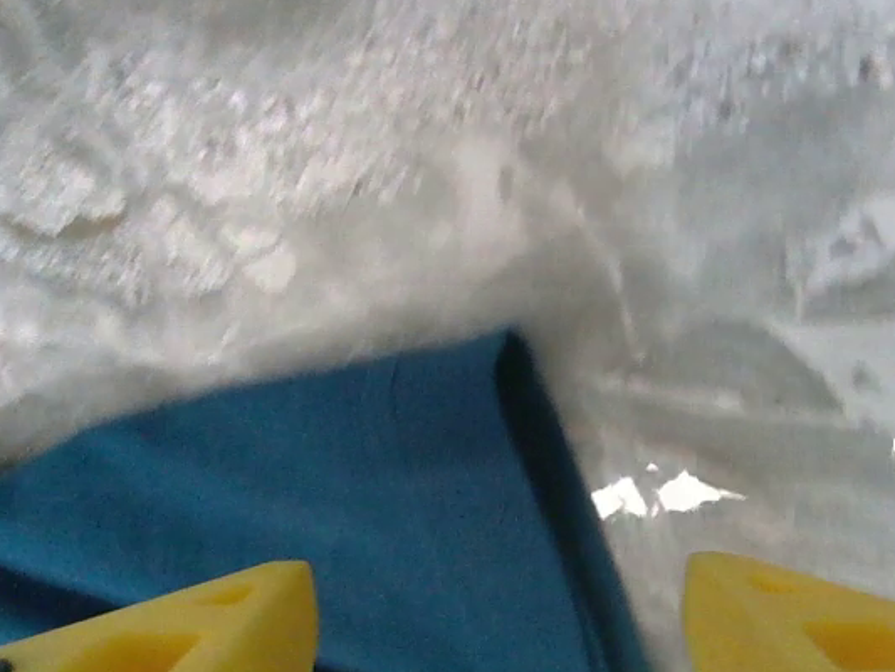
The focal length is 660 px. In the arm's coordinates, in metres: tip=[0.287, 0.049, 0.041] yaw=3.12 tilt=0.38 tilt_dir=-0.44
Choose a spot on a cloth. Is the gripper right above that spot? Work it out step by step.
Cloth: at (417, 474)
Spot straight below the gripper: (542, 510)
Error right in the picture ≈ -0.023 m
Error up in the picture ≈ 0.004 m
Picture right, in the arm's axes = (cos(yaw), sin(yaw)) = (cos(3.12), sin(3.12)) = (-1.000, 0.022)
Picture up, in the arm's axes = (-sin(yaw), cos(yaw)) = (-0.022, -1.000)
Move = error right × picture right + error up × picture up = -0.023 × (-1.000, 0.022) + 0.004 × (-0.022, -1.000) = (0.023, -0.005) m
Goal = tip + move = (0.287, 0.049) + (0.023, -0.005) = (0.310, 0.044) m
Length of the move = √(0.023² + (-0.005)²) = 0.024 m
Lined up (within 0.02 m)? 0.024 ≥ 0.02, so no
